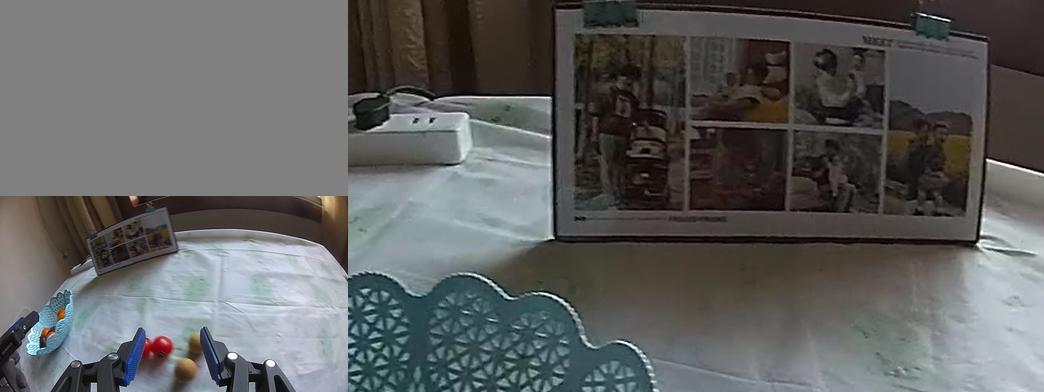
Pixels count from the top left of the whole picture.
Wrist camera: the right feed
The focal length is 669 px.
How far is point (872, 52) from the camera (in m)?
0.38
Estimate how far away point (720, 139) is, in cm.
39.5
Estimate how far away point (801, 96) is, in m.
0.39
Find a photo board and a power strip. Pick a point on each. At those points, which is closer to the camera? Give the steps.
Photo board: at (770, 131), depth ≈ 39.4 cm
Power strip: at (363, 136), depth ≈ 50.1 cm
Depths: 39.4 < 50.1
Closer: photo board
